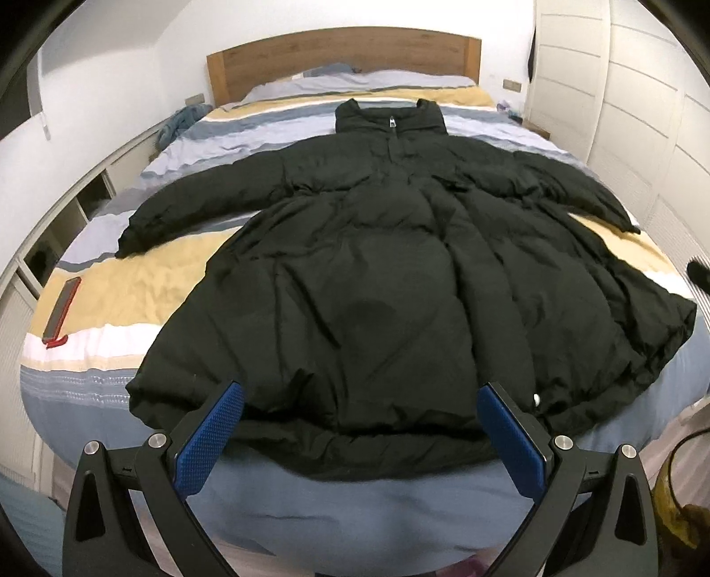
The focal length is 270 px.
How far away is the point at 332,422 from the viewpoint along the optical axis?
0.15 metres

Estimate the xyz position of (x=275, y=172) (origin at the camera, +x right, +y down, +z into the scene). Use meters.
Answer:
(-0.129, -0.192, 0.412)

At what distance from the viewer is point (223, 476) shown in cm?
14.8

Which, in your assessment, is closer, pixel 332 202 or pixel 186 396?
pixel 186 396

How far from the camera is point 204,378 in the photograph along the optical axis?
136 mm

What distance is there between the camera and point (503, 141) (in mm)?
658

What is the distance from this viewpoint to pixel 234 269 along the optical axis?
23.4cm

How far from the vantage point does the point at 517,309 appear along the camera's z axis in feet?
0.57

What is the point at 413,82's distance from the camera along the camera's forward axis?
1.20 m

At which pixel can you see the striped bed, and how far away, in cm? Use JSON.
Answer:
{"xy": [132, 284], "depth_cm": 31.2}

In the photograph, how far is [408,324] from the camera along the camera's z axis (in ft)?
0.54

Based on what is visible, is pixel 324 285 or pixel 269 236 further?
pixel 269 236

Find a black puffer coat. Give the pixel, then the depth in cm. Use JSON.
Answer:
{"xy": [377, 284], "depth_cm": 18.5}

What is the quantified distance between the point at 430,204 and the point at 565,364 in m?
0.20

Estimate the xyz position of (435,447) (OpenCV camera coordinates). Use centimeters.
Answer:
(4.9, 9.5, 14.1)

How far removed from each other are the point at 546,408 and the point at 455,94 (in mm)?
1580

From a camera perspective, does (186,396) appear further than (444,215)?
No

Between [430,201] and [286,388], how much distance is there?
0.24 metres

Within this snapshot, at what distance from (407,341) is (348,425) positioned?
60 mm
